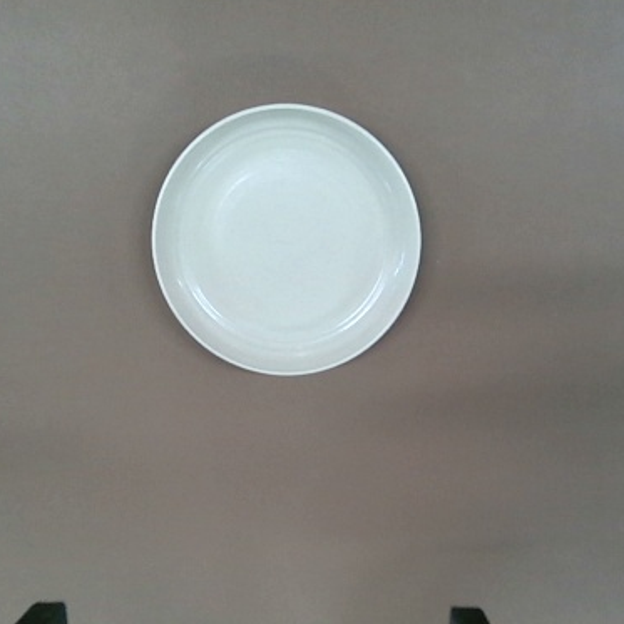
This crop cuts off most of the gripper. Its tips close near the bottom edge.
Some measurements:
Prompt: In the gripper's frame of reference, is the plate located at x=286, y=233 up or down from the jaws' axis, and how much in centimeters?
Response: 14 cm up

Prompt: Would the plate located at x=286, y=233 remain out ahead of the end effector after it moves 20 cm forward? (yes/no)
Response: yes

